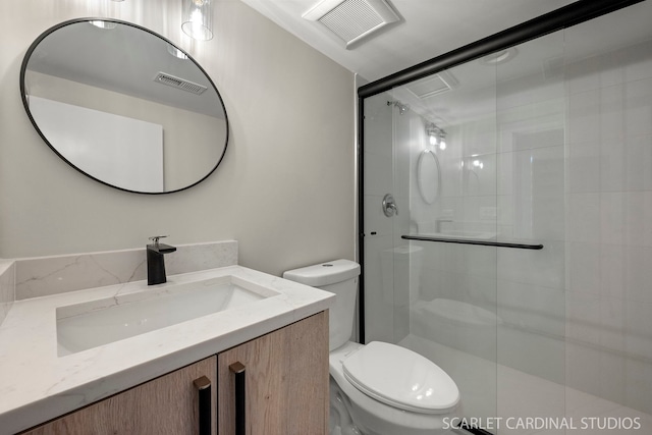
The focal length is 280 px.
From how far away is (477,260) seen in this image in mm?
1847

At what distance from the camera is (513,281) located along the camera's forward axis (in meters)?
1.77

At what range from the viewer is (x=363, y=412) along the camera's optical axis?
1090mm

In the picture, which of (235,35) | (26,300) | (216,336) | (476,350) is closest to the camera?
(216,336)

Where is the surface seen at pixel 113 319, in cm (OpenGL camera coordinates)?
(-61, -29, -80)

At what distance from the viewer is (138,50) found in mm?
976

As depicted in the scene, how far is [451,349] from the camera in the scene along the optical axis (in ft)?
6.15

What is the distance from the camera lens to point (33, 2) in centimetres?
81

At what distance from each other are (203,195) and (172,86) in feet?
1.39

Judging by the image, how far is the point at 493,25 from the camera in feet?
4.68

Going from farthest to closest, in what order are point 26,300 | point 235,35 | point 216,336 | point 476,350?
1. point 476,350
2. point 235,35
3. point 26,300
4. point 216,336

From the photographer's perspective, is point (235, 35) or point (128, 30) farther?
point (235, 35)

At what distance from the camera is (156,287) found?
887mm

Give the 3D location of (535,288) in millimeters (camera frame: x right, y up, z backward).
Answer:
(1291, -440, -1715)

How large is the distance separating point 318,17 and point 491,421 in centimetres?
229

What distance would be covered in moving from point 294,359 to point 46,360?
18.4 inches

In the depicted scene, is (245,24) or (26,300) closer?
(26,300)

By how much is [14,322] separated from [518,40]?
7.02 feet

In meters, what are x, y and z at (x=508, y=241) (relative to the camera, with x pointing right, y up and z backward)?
(1.13, -0.15, -1.71)

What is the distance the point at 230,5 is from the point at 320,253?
128 cm

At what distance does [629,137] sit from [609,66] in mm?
397

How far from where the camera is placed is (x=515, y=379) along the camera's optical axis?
169 centimetres
